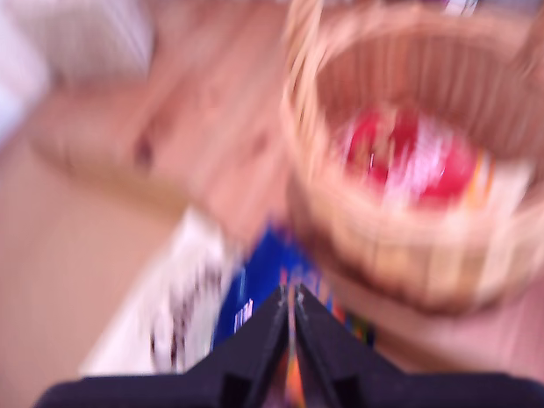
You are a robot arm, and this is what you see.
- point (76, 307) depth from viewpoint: 30.3cm.
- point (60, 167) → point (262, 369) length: 36.6cm.
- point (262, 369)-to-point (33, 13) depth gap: 38.3cm.
